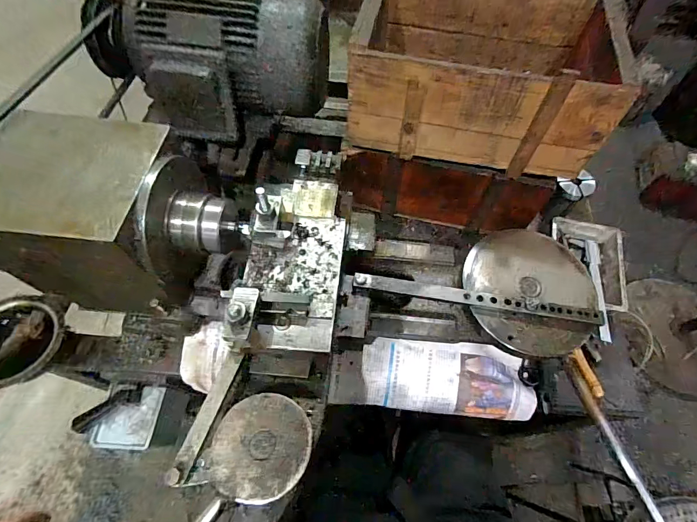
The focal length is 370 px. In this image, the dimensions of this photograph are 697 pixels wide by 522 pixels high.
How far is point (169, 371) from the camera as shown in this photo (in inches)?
24.30

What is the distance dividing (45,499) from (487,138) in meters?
1.52

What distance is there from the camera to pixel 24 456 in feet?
3.91

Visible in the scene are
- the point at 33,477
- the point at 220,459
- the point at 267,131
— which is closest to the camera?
the point at 220,459

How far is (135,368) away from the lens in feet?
2.06

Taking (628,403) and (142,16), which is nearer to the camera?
(142,16)

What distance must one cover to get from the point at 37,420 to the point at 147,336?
94.4cm

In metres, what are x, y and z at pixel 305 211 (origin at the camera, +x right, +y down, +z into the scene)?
(-0.060, -0.071, 0.540)

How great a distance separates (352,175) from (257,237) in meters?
0.27

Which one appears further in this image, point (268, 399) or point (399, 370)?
point (399, 370)

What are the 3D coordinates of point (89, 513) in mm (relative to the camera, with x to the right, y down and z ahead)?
(-733, 719, 1120)

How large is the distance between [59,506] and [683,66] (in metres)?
3.07

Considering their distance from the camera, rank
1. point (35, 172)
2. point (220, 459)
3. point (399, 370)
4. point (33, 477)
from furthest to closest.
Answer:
1. point (33, 477)
2. point (399, 370)
3. point (35, 172)
4. point (220, 459)

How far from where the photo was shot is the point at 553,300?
0.49 metres

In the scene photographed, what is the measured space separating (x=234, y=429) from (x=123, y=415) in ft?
1.06

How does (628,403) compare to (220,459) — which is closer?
(220,459)

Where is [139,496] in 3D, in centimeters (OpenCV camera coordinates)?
(-59.8, 68.4, 112.7)

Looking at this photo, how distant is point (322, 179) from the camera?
573 mm

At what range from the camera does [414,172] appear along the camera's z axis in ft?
2.00

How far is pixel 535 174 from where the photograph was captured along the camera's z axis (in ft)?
1.83

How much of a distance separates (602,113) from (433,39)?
1.053ft

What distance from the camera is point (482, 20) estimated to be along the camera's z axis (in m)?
0.59

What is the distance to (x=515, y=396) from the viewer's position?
1.794ft
